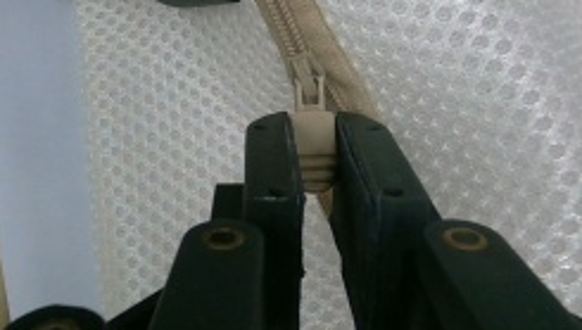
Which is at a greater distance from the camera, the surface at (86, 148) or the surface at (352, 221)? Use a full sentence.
From the camera's viewpoint, the farther of the surface at (86, 148) and the surface at (352, 221) is the surface at (86, 148).
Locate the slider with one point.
(310, 91)
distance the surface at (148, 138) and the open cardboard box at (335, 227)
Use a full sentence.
I can't spot any open cardboard box.
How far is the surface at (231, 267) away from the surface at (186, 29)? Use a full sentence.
The actual distance between the surface at (231, 267) and the surface at (186, 29) is close to 9.7cm.
